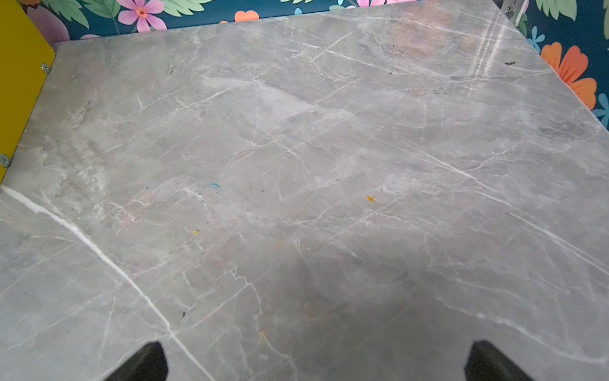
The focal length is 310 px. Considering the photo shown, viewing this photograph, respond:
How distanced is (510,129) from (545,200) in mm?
64

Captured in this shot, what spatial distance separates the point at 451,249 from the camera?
0.630 feet

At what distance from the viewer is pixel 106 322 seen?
0.615 feet

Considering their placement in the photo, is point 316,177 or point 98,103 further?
point 98,103

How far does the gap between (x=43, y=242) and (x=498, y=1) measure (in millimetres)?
534

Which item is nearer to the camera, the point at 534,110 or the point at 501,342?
the point at 501,342

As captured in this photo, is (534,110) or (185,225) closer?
(185,225)

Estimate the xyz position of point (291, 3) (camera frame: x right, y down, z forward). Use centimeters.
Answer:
(-1.6, -22.9, 39.5)

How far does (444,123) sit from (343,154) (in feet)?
0.290

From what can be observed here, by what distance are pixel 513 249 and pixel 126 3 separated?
47.7 centimetres

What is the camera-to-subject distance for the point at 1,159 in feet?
0.855

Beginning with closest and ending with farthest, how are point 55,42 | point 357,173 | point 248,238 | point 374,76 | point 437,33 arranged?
1. point 248,238
2. point 357,173
3. point 374,76
4. point 437,33
5. point 55,42

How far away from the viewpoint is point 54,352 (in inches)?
7.15

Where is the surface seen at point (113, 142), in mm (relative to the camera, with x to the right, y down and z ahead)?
(-167, -40, 274)

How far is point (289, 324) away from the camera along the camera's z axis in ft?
0.581

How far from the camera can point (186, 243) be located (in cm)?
21.1

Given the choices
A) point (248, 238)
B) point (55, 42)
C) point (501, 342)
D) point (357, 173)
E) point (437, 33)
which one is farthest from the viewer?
point (55, 42)

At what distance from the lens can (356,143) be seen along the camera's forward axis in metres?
0.248

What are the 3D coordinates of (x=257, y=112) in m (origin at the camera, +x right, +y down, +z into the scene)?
(-0.041, -0.067, 0.279)

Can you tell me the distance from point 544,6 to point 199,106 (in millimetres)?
412

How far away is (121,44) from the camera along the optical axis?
0.365 metres

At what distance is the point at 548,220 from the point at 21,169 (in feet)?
1.321

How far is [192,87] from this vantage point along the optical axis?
1.012 ft
